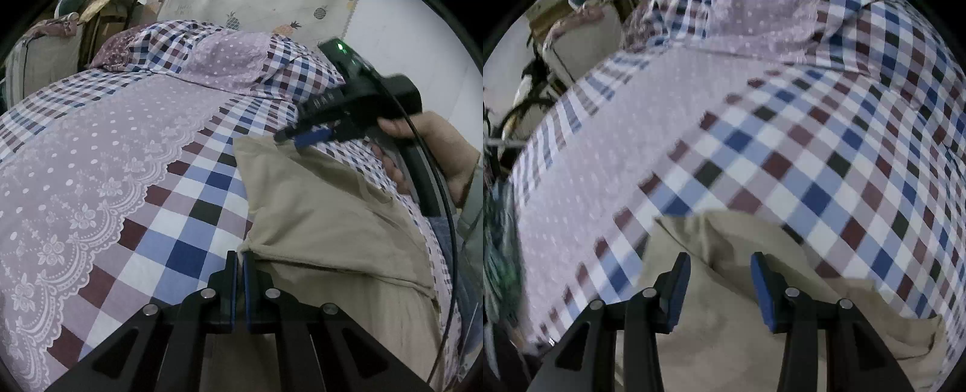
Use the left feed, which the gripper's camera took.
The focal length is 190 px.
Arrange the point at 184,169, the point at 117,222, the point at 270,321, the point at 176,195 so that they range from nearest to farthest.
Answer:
the point at 270,321
the point at 117,222
the point at 176,195
the point at 184,169

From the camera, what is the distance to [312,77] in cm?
42.2

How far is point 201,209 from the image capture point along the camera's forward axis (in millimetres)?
158

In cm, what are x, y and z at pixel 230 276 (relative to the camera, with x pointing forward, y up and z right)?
(9.4, -3.6, -0.4)

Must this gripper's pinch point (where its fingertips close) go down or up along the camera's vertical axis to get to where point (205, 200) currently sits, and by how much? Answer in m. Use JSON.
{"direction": "up", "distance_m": 0.042}

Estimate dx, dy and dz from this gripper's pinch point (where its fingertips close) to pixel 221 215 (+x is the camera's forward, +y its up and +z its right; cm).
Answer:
(2.8, 2.9, -1.3)

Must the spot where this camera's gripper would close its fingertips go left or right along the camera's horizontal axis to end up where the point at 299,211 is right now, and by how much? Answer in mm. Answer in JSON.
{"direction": "right", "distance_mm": 60}

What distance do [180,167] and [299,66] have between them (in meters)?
0.51

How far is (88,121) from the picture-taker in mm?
196

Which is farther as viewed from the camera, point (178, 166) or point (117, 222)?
point (178, 166)

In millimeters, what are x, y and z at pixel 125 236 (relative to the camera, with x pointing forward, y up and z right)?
(119, -20, -82)

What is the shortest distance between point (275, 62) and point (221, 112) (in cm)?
29.1

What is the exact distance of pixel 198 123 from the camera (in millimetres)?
267

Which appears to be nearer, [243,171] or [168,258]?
[168,258]

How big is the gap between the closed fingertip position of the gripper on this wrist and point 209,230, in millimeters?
31

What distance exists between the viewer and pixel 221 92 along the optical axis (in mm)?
412

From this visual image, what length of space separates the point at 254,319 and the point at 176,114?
1.005 feet

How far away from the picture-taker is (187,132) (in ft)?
0.79

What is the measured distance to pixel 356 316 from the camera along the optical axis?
122 millimetres

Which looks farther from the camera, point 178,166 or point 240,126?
point 240,126

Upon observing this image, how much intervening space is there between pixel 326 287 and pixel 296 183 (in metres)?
0.11

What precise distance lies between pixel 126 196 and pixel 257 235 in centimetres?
11.7

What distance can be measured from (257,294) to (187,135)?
8.91 inches

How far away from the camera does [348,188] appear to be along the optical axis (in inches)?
9.69

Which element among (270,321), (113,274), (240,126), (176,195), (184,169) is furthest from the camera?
(240,126)

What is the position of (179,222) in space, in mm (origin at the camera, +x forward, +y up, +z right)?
(143, -11, -46)

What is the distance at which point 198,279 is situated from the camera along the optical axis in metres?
0.12
